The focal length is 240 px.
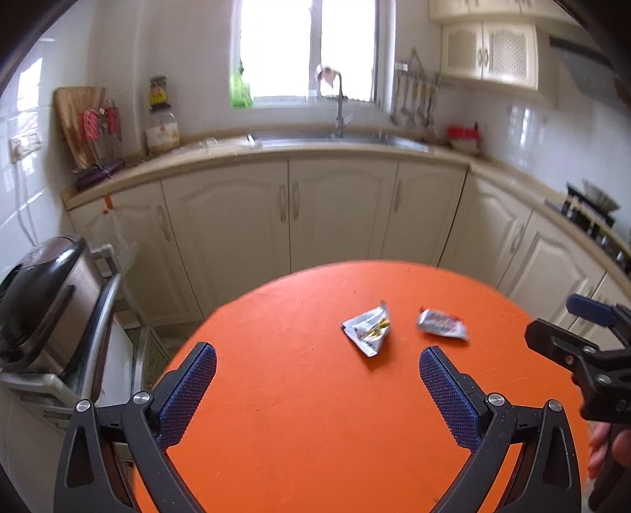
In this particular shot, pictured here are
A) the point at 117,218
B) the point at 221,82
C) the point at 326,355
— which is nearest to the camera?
the point at 326,355

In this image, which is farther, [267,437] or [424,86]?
[424,86]

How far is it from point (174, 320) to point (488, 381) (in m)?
1.45

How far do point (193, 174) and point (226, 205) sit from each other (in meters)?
0.20

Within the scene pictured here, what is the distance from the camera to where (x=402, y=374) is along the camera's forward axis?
0.28m

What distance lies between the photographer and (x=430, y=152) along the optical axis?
1192 mm

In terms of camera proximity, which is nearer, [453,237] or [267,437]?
[267,437]

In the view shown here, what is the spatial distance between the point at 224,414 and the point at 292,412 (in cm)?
7.6

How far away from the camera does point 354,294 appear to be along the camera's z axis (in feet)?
1.28

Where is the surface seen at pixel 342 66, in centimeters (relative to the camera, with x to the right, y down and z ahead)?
(18.4, -140.2, 132.3)

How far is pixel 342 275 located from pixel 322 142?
87.6 cm

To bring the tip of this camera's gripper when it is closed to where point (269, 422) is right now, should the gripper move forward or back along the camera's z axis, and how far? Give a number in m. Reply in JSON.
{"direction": "forward", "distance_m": 0.099}

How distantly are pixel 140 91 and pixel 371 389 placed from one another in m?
1.54

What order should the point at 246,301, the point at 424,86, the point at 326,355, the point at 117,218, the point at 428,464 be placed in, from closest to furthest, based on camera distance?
the point at 428,464, the point at 326,355, the point at 246,301, the point at 117,218, the point at 424,86

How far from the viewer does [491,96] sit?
1.12 m

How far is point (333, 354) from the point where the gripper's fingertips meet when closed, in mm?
190

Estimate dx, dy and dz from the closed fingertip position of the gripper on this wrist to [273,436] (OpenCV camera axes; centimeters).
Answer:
(-4.4, 14.0, 8.6)

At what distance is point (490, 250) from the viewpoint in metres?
1.05

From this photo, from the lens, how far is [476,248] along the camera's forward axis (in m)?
1.14

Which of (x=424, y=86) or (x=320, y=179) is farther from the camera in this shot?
(x=424, y=86)

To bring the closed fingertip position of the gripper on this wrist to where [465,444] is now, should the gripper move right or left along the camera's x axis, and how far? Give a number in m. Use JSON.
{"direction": "right", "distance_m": 0.053}

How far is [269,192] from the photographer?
1.04 metres

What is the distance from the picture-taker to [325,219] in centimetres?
120.8

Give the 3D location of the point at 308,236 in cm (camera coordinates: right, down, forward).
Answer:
(-4.1, -15.6, 123.4)

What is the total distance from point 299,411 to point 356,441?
7.1 centimetres

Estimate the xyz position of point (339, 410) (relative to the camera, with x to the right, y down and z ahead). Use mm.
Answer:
(26, 157, 244)

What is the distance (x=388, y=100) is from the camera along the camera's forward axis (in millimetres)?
1420
